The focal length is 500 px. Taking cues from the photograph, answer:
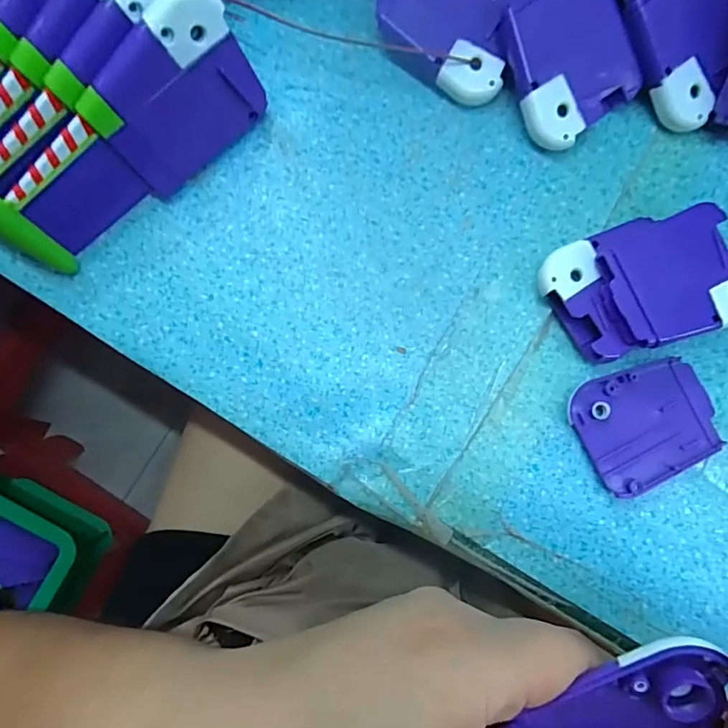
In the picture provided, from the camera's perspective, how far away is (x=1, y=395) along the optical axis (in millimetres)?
878

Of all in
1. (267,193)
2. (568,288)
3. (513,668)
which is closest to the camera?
(513,668)

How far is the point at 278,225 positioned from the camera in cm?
23.4

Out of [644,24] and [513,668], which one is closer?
[513,668]

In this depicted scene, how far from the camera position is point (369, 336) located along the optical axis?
228mm

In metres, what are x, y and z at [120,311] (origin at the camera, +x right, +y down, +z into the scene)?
(-0.107, -0.023, 0.233)

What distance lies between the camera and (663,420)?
215 millimetres

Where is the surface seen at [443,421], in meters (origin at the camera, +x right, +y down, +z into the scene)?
(0.036, 0.026, 0.222)

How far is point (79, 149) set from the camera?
205 mm

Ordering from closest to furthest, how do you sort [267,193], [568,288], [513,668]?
1. [513,668]
2. [568,288]
3. [267,193]

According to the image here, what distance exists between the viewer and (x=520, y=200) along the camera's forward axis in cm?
23.2

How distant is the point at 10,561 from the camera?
1.541ft

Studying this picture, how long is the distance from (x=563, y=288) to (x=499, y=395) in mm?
53

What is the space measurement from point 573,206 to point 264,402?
0.166m

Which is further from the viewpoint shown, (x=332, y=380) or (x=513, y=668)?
(x=332, y=380)

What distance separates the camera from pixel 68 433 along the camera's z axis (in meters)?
0.976

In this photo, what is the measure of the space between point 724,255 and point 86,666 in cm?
27.6

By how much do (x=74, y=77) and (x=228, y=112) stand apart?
0.180 ft

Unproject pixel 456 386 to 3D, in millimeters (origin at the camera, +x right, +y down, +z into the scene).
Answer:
(42, 10, 224)

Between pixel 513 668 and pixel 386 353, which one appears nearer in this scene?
pixel 513 668

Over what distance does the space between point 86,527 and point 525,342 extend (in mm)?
482

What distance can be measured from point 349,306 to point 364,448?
64 mm

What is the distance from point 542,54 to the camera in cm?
21.7
